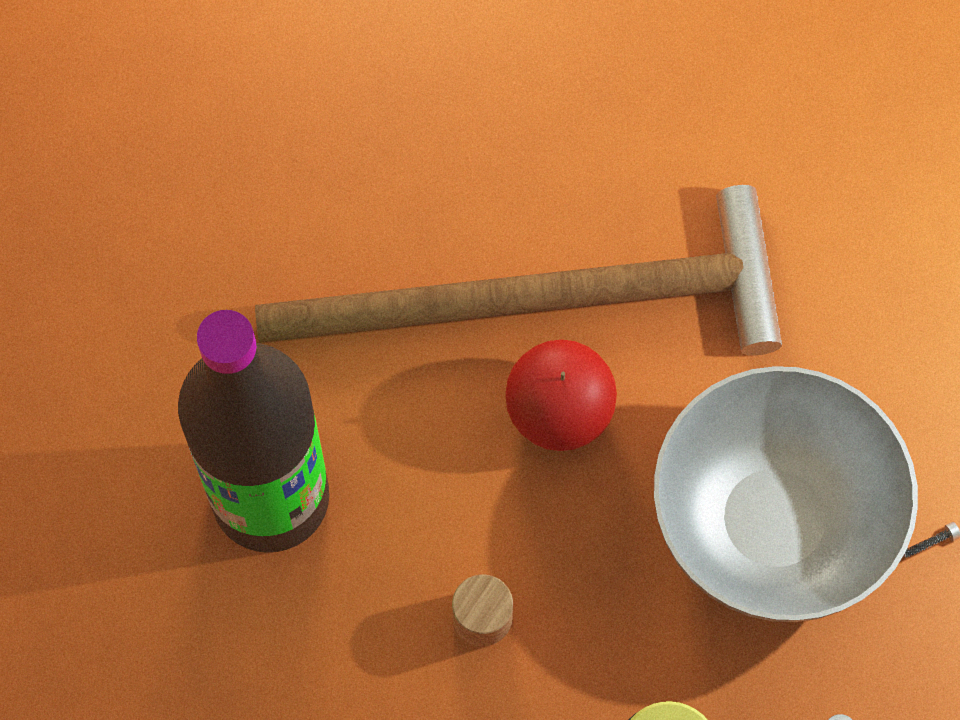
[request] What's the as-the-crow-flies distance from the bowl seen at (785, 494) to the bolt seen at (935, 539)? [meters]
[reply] 0.10 m
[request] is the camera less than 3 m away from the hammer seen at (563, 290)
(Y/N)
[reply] Y
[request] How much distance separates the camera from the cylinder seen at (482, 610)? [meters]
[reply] 1.54 m
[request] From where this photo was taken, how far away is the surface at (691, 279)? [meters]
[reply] 1.62 m
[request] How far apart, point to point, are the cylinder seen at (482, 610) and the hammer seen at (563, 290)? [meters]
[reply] 0.22 m
